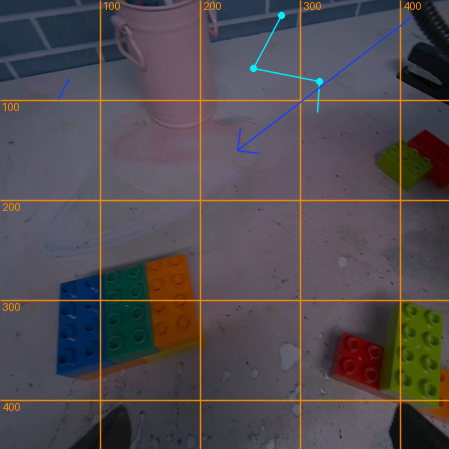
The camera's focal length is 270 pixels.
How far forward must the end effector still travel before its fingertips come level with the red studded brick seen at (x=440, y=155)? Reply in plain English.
To be level with the red studded brick seen at (x=440, y=155), the gripper must still advance 0.253 m.

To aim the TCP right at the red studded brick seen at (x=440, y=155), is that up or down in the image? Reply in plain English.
To point right at the red studded brick seen at (x=440, y=155), the image-frame shift for the gripper is up.

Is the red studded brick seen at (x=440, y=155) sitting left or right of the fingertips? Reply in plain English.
To line up with the red studded brick seen at (x=440, y=155), the gripper must shift right.

